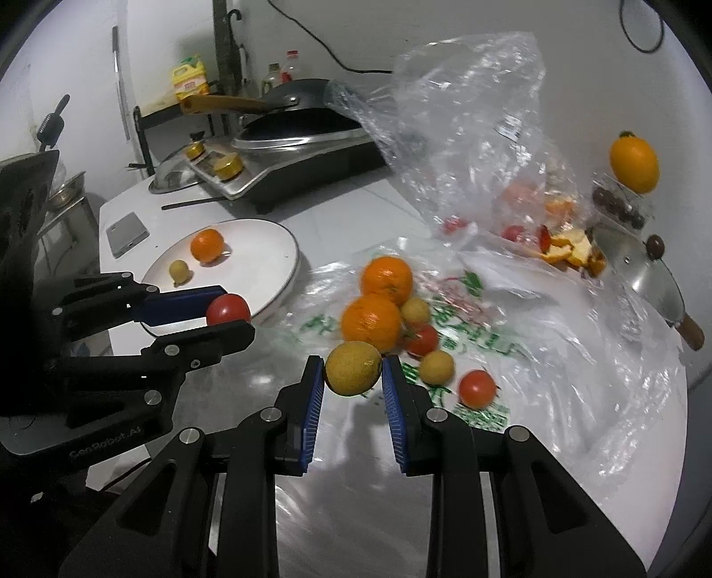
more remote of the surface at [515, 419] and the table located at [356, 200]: the table located at [356, 200]
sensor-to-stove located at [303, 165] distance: 33.6 centimeters
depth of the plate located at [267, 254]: 28.7 centimeters
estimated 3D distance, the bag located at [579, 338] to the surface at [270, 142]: 45.7 centimeters
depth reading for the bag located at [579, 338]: 17.4 centimeters
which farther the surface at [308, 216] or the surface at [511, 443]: the surface at [308, 216]
